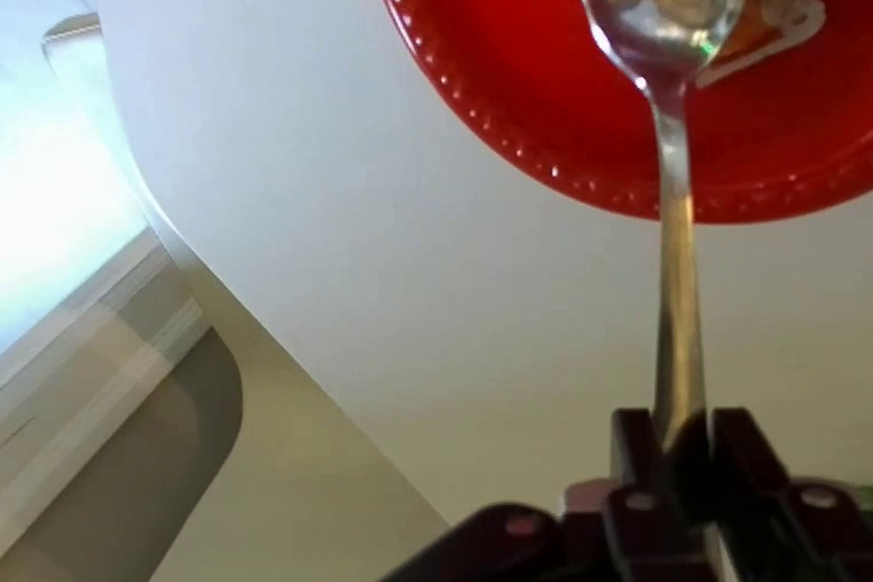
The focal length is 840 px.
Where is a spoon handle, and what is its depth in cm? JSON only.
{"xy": [682, 351], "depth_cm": 16.2}
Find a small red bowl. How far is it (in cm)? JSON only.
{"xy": [824, 118], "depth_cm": 20.1}
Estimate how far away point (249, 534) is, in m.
0.720
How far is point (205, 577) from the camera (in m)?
0.696
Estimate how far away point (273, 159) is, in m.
0.301
